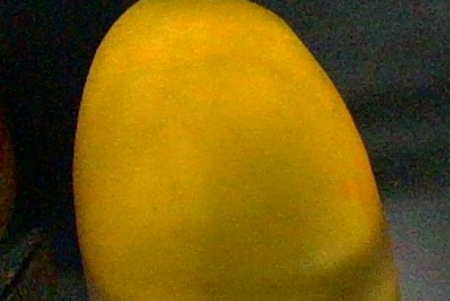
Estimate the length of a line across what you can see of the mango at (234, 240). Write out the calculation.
Real span: about 5.0 cm
Edges: (83, 267), (383, 215)
Span in the image = sqrt((383 - 83)^2 + (267 - 215)^2) = 304 px
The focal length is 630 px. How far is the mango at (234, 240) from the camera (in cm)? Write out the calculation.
Distance from the camera = focal length * real span / span in the image = 630 * 5.0 / 304 = 10.4 cm
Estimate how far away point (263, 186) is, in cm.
9.5
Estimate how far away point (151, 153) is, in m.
0.098
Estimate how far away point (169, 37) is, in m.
0.109
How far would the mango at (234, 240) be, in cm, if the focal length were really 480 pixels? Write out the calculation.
Distance from the camera = focal length * real span / span in the image = 480 * 5.0 / 304 = 7.9 cm
